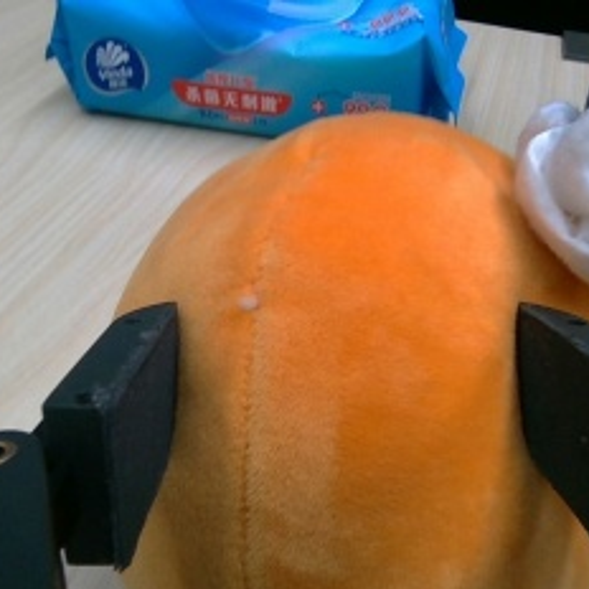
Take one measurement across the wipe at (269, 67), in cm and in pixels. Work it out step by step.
Physical size ≈ 20.2 cm
Edges: (62, 67), (455, 67)
Size in pixels = 455 − 62 = 393 px
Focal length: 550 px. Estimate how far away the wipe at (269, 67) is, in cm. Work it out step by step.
Depth = focal length × physical size / size in pixels = 550 × 20.2 / 393 = 28.3 cm
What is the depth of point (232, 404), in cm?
8.2
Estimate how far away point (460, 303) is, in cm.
8.6
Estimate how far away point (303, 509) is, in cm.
7.8
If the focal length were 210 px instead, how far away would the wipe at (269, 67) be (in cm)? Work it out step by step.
Depth = focal length × physical size / size in pixels = 210 × 20.2 / 393 = 10.8 cm
